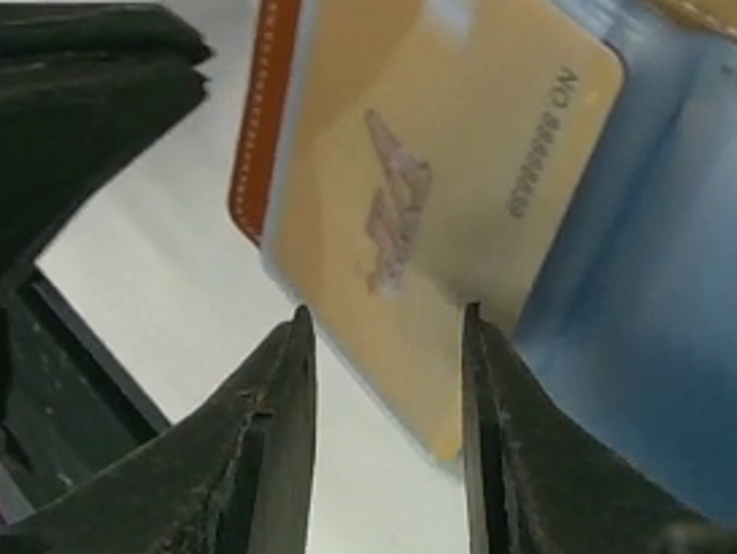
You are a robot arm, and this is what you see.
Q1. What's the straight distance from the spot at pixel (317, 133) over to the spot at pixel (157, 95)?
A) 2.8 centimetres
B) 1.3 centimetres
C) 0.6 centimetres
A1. A

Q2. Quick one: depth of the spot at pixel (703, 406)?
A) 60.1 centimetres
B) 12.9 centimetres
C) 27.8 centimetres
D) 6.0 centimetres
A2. B

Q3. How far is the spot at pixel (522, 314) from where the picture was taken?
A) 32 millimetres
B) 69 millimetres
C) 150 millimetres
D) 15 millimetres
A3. C

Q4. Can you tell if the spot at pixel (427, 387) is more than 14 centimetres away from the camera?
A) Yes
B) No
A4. A

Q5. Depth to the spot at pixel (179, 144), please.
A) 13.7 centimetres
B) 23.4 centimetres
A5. B

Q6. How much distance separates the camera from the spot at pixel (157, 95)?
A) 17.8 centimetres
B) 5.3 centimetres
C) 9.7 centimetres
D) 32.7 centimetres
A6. A

